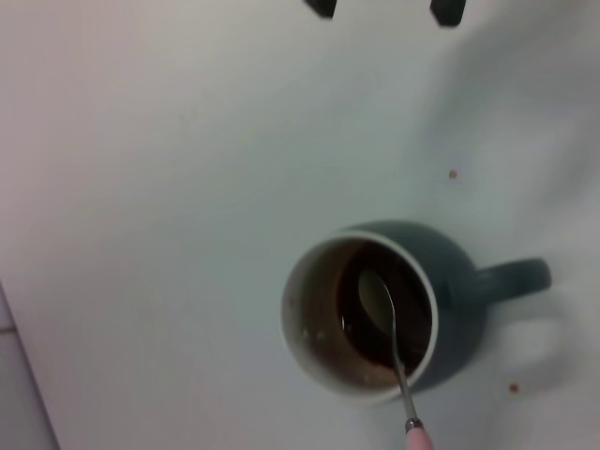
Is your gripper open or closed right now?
It's open

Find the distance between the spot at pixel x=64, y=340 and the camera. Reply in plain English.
The z-distance from the camera to the spot at pixel x=64, y=340 is 47.6cm.

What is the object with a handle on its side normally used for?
Holding drinks

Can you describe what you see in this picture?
A dark mug with a pale inside sits on a white surface, holding a little dark brown liquid and a metal spoon with a pink handle, with two dark gripper tips at the top edge.

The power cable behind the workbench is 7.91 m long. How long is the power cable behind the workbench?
The power cable behind the workbench is 7.91 m long.

